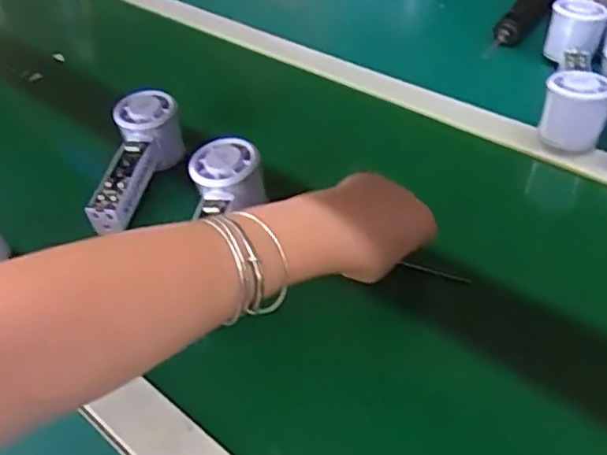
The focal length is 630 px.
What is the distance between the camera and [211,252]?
0.34 m

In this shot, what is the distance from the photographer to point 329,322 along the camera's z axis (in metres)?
0.52

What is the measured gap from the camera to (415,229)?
0.45 metres

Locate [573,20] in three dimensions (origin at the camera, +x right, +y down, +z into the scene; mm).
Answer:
(304, -233, 711)

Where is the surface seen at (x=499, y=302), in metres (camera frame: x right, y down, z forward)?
(0.155, 0.060, 0.499)

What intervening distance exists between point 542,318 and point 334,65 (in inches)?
16.25

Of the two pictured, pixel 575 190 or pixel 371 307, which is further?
pixel 575 190

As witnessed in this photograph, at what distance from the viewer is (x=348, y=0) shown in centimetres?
103.2

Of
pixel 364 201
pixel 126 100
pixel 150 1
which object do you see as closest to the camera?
pixel 364 201

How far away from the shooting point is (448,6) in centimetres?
98.6

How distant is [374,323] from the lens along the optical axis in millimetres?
523

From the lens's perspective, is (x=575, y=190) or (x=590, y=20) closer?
(x=575, y=190)

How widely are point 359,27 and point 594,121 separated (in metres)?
0.63

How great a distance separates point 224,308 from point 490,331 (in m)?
0.25

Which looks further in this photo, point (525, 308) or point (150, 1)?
point (150, 1)

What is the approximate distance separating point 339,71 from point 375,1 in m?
0.32

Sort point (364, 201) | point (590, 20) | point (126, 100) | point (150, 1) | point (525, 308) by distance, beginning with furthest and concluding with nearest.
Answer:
point (150, 1)
point (590, 20)
point (126, 100)
point (525, 308)
point (364, 201)

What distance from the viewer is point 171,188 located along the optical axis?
618 mm

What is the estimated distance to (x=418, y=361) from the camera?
0.53 metres

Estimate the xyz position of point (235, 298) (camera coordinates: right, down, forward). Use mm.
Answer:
(-38, 40, 356)

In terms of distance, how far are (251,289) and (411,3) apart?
2.499 ft

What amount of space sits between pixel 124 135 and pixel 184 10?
37.1 centimetres

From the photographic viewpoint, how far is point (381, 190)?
44.6cm
